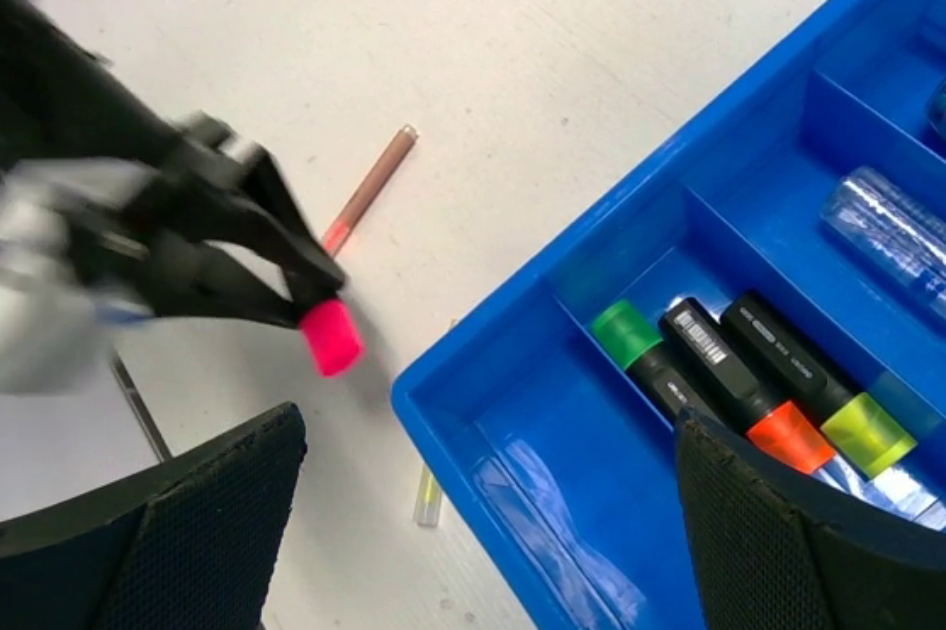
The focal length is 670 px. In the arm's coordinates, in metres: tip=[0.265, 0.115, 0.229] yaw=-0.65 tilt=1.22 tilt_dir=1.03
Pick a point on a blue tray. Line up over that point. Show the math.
Blue tray: pixel (551, 452)
Going straight down, the gripper lands at: (626, 504)
Offset right in the picture ≈ -0.040 m
Offset up in the picture ≈ 0.029 m
Picture right, in the arm's axes = (cos(yaw), sin(yaw)) = (cos(-0.65), sin(-0.65)) = (0.796, -0.605)
Picture up, in the arm's axes = (-sin(yaw), cos(yaw)) = (0.605, 0.796)
Move = offset right * picture right + offset up * picture up = -0.040 * (0.796, -0.605) + 0.029 * (0.605, 0.796) = (-0.014, 0.047) m
Target = tip + move = (0.265, 0.115) + (-0.014, 0.047) = (0.251, 0.162) m
Length of the move = sqrt((-0.014)^2 + 0.047^2) = 0.049 m
Already lined up (within 0.02 m)? 0.049 >= 0.02, so no
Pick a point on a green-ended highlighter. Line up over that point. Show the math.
Green-ended highlighter: pixel (829, 398)
Going straight down, the gripper lands at: (626, 504)
Offset right in the picture ≈ 0.100 m
Offset up in the picture ≈ 0.044 m
Picture right, in the arm's axes = (cos(yaw), sin(yaw)) = (cos(-0.65), sin(-0.65)) = (0.796, -0.605)
Picture up, in the arm's axes = (-sin(yaw), cos(yaw)) = (0.605, 0.796)
Move = offset right * picture right + offset up * picture up = 0.100 * (0.796, -0.605) + 0.044 * (0.605, 0.796) = (0.106, -0.025) m
Target = tip + move = (0.265, 0.115) + (0.106, -0.025) = (0.371, 0.090) m
Length of the move = sqrt(0.106^2 + (-0.025)^2) = 0.109 m
Already lined up (within 0.02 m)? 0.109 >= 0.02, so no
